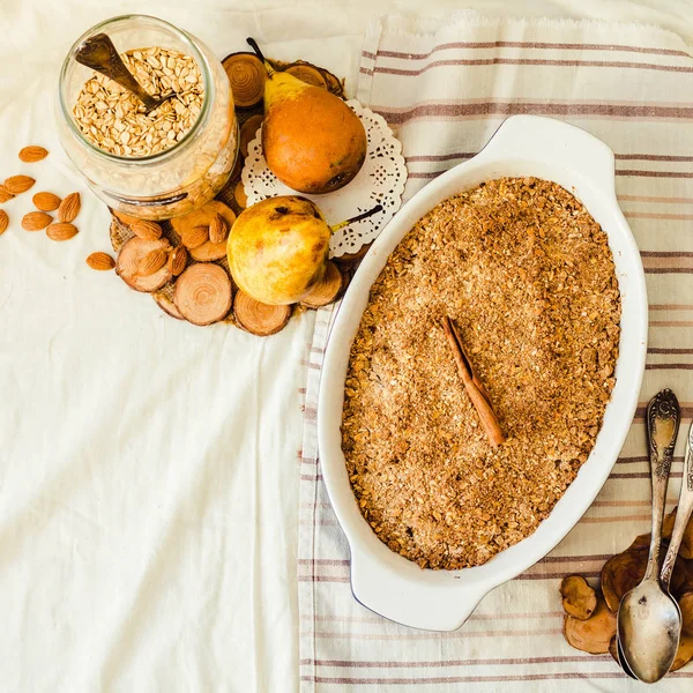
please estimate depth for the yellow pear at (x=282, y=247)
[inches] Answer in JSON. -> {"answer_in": 26.9}
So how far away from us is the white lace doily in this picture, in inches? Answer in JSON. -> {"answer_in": 29.6}
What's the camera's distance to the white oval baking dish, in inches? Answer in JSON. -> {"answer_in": 27.5}
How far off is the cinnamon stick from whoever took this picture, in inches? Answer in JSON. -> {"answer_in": 27.4}
